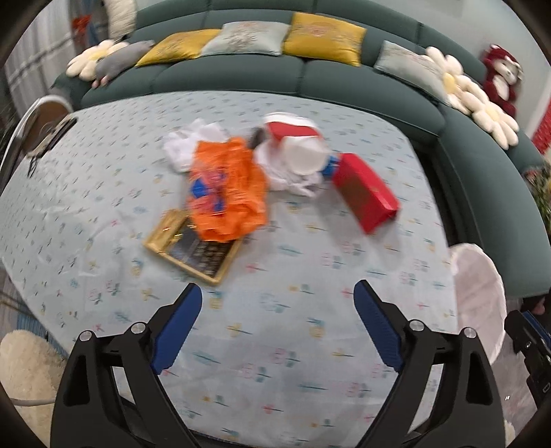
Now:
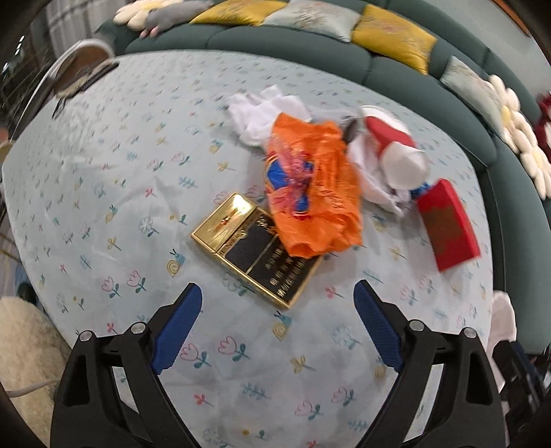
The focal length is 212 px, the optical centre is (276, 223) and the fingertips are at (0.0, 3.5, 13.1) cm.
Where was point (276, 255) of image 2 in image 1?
[203, 246]
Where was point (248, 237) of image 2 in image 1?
[184, 238]
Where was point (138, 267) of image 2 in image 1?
[112, 277]
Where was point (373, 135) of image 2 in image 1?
[274, 137]
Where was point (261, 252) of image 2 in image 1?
[191, 245]
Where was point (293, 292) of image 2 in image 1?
[219, 271]
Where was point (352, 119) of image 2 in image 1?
[258, 129]
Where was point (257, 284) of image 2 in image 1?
[191, 270]
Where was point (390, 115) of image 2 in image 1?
[296, 115]
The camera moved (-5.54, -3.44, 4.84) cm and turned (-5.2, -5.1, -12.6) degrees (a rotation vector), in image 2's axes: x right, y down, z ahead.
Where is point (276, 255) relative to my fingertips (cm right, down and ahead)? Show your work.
Match in image 1: (203, 246)
Lens distortion: small
Without the rotation = (203, 246) rotated by (5.2, 5.1, 12.6) degrees = (222, 213)
Parallax in x = 222 - 276 = -54 px
Pixels from centre = 222 - 276 = -54 px
Depth = (focal length * move right - pixels from centre * move ahead) / parallax = (212 * (-5.54) - (-54) * 4.84) / (-54) = (-1174.48 - (-261.36)) / (-54) = -913.12 / (-54) = 16.9 cm
Right of the camera = (x - centre x) * depth / focal length = (276 - 276) * 16.9 / 212 = 0.0 cm
Down from the camera = (y - centre y) * depth / focal length = (255 - 223) * 16.9 / 212 = 2.6 cm
From the fingertips = (right, down, depth) - fingertips = (0.0, 2.6, 16.9) - (0.0, 3.5, 13.1) = (0.0, -0.9, 3.8) cm
Would closing now pinch that exact spot? no
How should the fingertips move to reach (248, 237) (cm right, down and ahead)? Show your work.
Match in image 1: (184, 238)
Lens distortion: too large to triangulate
Depth by eye: about 16.2 cm
Right of the camera = (x - centre x) * depth / focal length = (248 - 276) * 16.2 / 212 = -2.1 cm
Down from the camera = (y - centre y) * depth / focal length = (237 - 223) * 16.2 / 212 = 1.1 cm
From the fingertips = (right, down, depth) - fingertips = (-2.1, 1.1, 16.2) - (0.0, 3.5, 13.1) = (-2.1, -2.4, 3.1) cm
Would closing now pinch that exact spot? no
